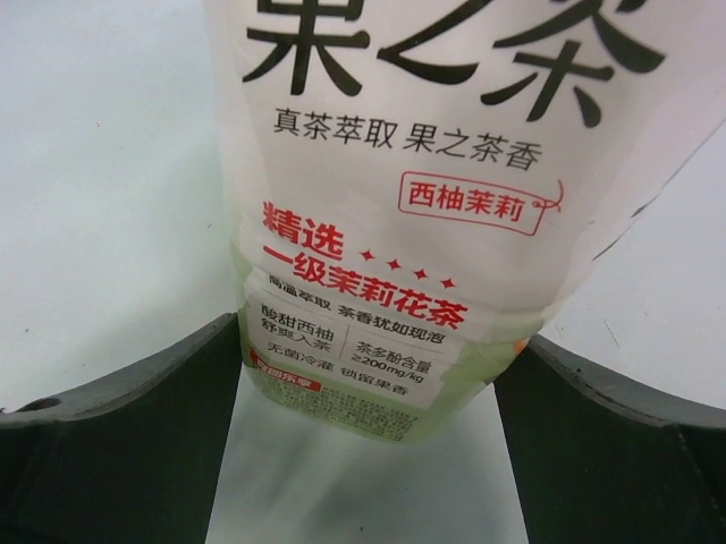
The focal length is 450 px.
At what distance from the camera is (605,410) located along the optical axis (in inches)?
2.93

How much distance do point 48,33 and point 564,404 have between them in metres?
0.316

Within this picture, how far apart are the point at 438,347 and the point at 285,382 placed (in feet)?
0.173

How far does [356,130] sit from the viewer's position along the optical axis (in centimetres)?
7.2

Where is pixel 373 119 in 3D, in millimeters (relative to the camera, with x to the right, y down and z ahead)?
(1, -25, 70)

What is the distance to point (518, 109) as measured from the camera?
65 mm

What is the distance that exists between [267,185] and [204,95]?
0.645 feet

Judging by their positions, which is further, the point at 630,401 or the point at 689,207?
the point at 689,207

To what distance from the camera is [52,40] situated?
245 millimetres

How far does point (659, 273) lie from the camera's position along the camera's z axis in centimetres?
24.1

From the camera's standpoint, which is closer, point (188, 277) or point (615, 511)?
point (615, 511)

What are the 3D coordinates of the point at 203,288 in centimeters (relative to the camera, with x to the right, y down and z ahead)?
(-6.7, 0.6, 18.1)

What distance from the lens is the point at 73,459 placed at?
0.064 m

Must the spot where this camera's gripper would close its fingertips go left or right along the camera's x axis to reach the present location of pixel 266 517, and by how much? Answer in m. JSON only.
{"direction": "left", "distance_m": 0.032}

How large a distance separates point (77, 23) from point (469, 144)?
0.294 m

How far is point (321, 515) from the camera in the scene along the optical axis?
5.70 inches

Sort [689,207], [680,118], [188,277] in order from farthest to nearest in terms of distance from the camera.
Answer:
[689,207] > [188,277] > [680,118]

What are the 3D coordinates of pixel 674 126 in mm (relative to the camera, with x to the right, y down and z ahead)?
(44, -21, 63)

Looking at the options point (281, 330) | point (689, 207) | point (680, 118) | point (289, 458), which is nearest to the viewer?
point (680, 118)

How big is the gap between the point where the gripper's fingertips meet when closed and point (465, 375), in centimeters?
4.7

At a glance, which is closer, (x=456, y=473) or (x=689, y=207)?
(x=456, y=473)

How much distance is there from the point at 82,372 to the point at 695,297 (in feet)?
0.952

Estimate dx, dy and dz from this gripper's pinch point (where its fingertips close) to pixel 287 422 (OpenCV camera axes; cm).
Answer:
(-2.8, 3.6, 0.9)

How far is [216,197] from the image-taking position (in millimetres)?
208

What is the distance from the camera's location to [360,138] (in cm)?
7.3

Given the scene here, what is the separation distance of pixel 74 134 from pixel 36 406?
18.3 centimetres

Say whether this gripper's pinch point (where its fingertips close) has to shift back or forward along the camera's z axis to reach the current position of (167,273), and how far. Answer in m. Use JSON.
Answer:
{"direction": "forward", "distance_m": 0.032}
